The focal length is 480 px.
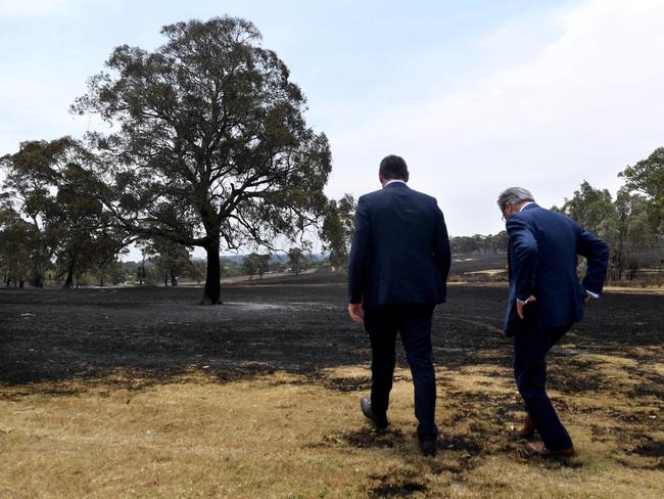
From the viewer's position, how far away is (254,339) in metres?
9.70

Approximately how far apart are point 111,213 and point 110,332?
10870 mm

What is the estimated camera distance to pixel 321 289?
126ft

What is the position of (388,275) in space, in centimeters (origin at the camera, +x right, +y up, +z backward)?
(42, -19, -352)

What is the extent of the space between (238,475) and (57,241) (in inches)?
763

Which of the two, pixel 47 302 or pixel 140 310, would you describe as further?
pixel 47 302

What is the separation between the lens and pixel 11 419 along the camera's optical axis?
4.05 metres

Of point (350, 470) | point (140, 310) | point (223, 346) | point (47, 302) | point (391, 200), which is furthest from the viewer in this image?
point (47, 302)

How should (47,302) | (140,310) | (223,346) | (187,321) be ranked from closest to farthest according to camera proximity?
(223,346), (187,321), (140,310), (47,302)

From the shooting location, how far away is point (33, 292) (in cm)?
3122

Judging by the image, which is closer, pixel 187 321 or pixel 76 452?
pixel 76 452

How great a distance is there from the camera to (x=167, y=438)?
3688 millimetres

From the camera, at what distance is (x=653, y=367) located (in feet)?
21.4

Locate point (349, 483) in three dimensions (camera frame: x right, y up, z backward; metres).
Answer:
(0.11, -1.41, -2.90)

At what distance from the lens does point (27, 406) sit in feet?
14.8

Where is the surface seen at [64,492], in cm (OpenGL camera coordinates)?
(-154, -140, -276)

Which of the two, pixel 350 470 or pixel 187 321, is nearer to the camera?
pixel 350 470

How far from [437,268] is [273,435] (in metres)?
1.83

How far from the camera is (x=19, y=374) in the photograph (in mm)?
5898

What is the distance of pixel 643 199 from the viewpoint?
46.8 meters

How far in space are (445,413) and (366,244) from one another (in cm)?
183

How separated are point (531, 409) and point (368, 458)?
1.17 meters

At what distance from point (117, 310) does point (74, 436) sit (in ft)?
46.2
